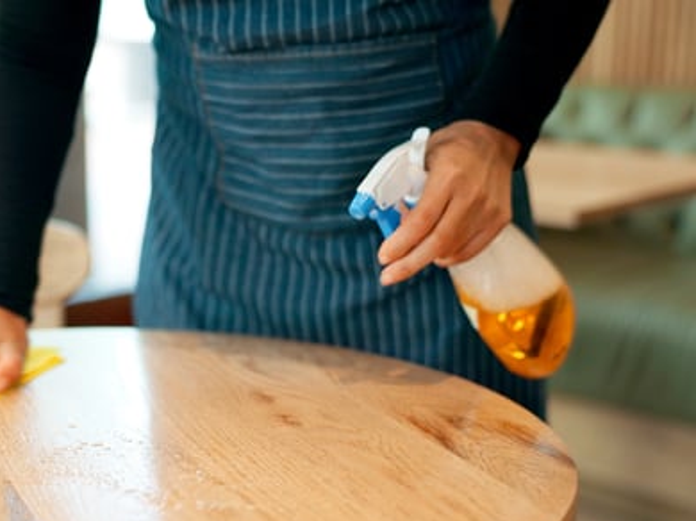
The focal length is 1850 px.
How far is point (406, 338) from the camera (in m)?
1.598
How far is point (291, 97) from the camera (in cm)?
155.7
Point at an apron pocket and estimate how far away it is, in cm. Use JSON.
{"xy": [313, 122], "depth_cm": 155.7}
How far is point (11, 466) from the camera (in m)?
1.299
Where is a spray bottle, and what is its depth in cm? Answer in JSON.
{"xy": [488, 277], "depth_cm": 145.4}
